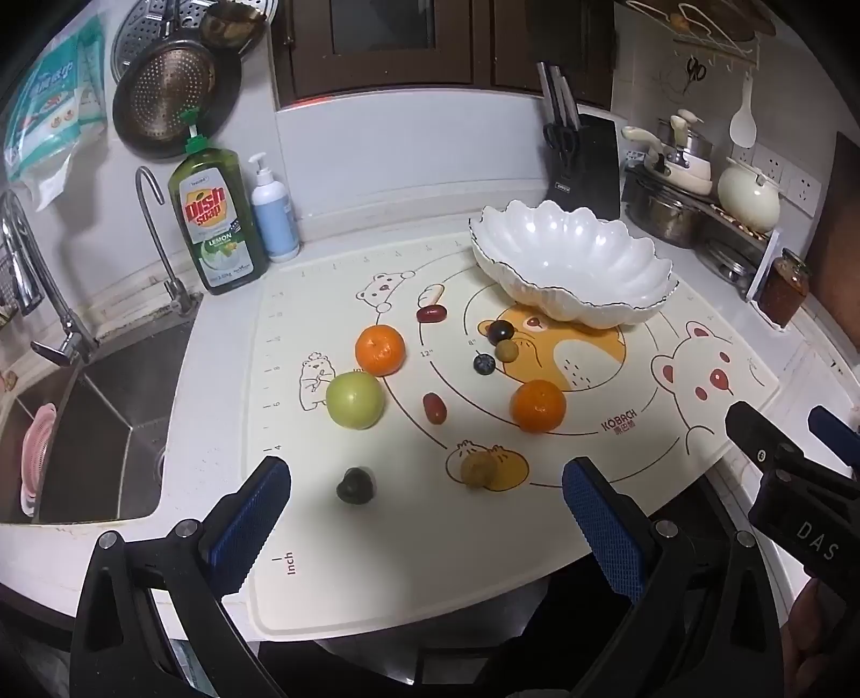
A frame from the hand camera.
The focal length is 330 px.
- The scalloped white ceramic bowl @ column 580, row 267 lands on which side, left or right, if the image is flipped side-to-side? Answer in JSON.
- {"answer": "left"}
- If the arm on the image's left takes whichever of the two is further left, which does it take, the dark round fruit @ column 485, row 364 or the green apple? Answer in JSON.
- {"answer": "the green apple"}
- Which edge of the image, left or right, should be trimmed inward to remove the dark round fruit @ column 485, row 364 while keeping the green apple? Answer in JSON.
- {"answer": "right"}
